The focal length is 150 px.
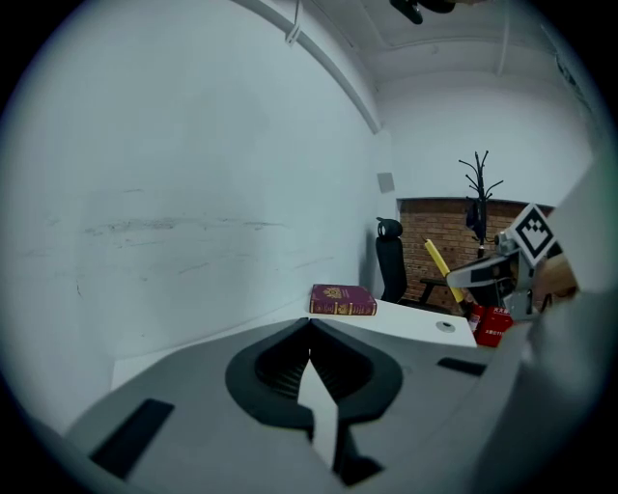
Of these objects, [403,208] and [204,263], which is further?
[403,208]

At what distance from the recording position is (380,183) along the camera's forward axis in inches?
55.28

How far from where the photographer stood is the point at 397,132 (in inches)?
49.98

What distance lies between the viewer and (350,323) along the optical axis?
412mm

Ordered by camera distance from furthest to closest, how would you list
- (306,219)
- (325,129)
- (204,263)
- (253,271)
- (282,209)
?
1. (325,129)
2. (306,219)
3. (282,209)
4. (253,271)
5. (204,263)

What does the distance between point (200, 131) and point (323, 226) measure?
0.567 meters

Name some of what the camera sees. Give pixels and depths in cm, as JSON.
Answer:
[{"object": "utility knife", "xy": [436, 260], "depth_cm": 21.3}]

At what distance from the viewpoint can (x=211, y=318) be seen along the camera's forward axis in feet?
1.038

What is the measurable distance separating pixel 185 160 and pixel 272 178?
0.253 meters

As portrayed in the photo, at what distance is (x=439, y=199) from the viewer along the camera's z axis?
1236mm

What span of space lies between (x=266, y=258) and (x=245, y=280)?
9.4 cm

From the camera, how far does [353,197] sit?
0.906 meters

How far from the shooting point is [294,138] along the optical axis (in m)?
0.481

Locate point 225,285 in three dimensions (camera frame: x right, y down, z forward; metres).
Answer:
(-0.220, 0.100, 0.347)

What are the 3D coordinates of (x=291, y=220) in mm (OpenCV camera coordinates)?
(-64, -94, 509)

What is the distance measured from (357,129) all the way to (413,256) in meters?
1.433

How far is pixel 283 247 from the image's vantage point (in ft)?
1.609

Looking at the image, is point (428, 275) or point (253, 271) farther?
point (428, 275)
